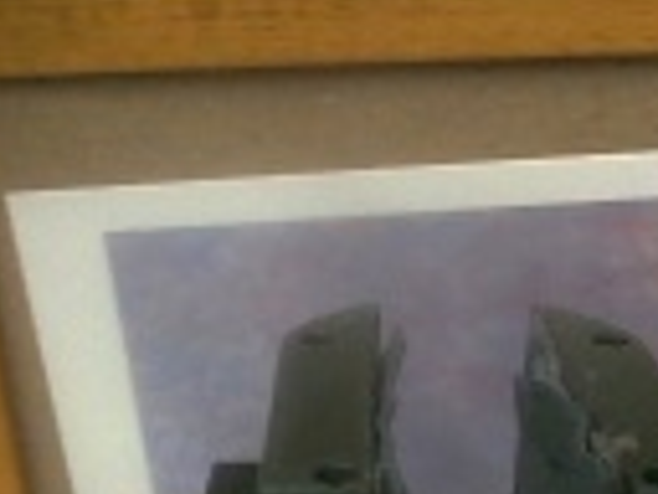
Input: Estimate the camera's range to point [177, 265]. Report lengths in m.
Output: 0.117 m
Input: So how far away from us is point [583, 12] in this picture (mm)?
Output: 114 mm
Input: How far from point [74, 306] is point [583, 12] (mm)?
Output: 62 mm
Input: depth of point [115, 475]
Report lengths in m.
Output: 0.136 m
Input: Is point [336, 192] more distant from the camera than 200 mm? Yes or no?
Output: no
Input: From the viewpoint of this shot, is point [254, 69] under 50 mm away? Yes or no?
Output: no
